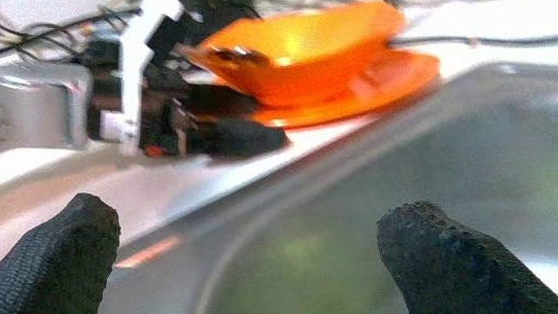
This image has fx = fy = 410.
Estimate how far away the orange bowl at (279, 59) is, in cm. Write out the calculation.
Actual size ≈ 13.6 cm
Edge pixels: (210, 70), (384, 44)
Size in pixels = √((384 - 210)² + (70 - 44)²) = 176 px
Distance from the camera = focal length × actual size / size in pixels = 410 × 13.6 / 176 = 31.7 cm
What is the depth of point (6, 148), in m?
0.26
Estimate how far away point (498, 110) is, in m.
0.30
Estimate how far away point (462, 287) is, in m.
0.07
